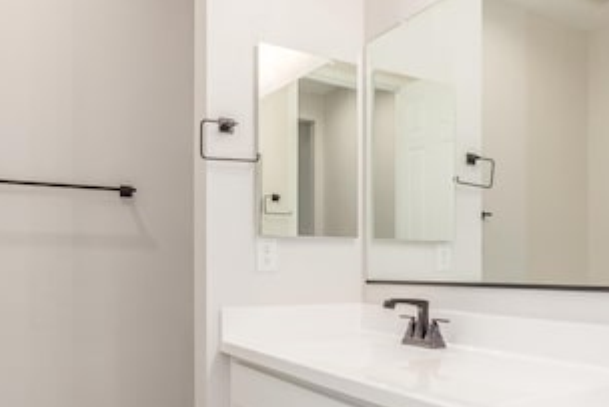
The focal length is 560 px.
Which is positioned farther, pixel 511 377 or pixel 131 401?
pixel 131 401

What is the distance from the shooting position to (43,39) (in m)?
2.45

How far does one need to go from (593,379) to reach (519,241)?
1.57ft

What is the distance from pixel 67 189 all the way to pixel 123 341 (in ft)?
2.15

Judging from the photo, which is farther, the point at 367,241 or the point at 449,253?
the point at 367,241

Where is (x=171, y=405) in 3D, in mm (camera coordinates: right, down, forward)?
(-572, 893, 2480)

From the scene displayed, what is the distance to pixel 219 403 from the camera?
5.95 ft

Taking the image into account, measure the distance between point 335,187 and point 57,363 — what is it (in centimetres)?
131

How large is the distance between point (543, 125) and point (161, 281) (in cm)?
173

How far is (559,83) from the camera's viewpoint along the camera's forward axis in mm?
1439

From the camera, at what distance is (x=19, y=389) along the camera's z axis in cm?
226

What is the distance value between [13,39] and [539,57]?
77.2 inches

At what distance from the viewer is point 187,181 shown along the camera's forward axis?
2.63 metres

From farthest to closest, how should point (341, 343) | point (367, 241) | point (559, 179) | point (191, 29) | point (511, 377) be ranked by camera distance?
point (191, 29)
point (367, 241)
point (341, 343)
point (559, 179)
point (511, 377)

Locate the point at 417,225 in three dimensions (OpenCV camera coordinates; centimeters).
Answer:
(39, 8, 190)

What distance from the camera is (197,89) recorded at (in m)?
1.99

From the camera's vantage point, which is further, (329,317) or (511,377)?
(329,317)

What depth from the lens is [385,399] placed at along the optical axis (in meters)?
1.04

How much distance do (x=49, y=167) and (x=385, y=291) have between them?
1422 mm

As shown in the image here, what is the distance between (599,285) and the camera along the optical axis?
1233 millimetres

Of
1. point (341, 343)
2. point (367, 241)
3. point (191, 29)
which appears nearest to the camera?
point (341, 343)

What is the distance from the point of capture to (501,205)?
62.8 inches

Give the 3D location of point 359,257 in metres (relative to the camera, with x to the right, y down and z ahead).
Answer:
(0.21, 0.21, 2.10)
